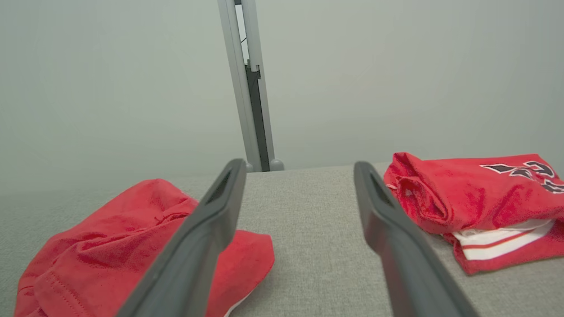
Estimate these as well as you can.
z offset the spot at column 453, row 114 from the spot at column 150, row 315:
24.5 inches
farther one between the spot at column 484, row 165 and the spot at column 35, row 175:
the spot at column 35, row 175
the spot at column 218, row 117 distance from lens:
28.5 inches
